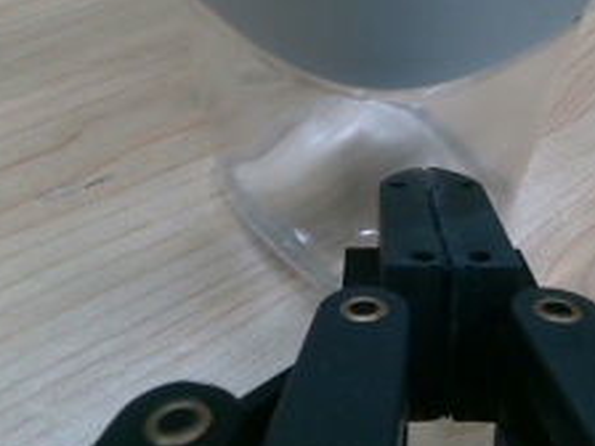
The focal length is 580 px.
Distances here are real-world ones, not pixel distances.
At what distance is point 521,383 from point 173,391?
4.1 cm

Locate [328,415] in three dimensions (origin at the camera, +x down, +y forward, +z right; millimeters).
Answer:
(19, 58, 3)

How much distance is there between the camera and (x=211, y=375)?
197 mm

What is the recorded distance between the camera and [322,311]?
7.6 centimetres

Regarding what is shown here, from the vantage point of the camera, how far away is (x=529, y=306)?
7.3cm

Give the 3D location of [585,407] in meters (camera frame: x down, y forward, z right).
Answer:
(0.018, 0.055, 0.029)

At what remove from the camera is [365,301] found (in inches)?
3.08

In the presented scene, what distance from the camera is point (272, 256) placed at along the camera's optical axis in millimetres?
226

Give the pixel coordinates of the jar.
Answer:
[391, 27]

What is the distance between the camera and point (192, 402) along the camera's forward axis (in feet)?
0.210

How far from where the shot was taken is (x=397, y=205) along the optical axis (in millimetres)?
115

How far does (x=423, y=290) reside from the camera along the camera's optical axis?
3.35 inches
